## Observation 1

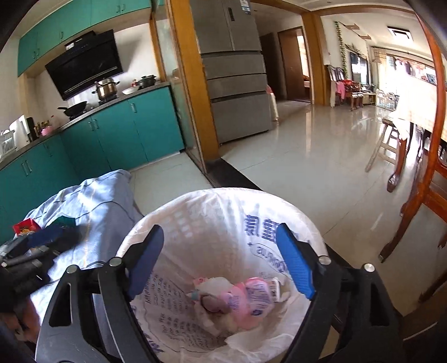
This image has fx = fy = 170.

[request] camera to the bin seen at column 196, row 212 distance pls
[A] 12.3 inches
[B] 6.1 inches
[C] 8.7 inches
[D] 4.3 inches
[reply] [A] 12.3 inches
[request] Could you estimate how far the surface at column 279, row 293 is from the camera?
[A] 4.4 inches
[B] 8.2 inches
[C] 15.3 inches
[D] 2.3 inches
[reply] [B] 8.2 inches
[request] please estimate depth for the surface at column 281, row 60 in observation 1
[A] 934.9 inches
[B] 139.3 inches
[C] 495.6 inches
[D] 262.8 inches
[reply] [B] 139.3 inches
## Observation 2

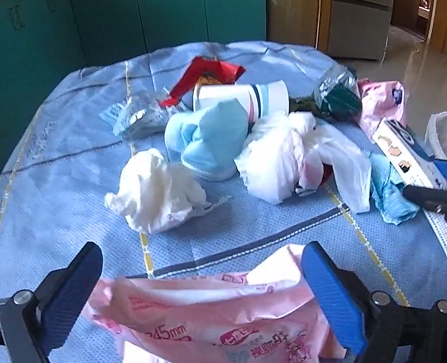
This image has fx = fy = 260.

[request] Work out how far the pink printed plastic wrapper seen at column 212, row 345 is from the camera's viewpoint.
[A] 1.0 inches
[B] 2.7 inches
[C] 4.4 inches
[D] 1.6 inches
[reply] [C] 4.4 inches
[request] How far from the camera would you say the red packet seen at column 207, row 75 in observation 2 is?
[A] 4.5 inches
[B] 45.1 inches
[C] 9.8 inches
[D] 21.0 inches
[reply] [C] 9.8 inches
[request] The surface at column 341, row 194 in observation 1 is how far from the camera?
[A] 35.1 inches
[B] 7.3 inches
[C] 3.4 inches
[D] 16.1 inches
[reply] [A] 35.1 inches
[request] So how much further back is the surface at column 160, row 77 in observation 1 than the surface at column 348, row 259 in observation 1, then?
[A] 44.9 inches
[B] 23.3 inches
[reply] [A] 44.9 inches
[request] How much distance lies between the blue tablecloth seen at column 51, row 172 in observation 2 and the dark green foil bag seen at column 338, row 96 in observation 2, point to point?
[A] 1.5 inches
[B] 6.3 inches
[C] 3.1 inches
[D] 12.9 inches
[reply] [D] 12.9 inches
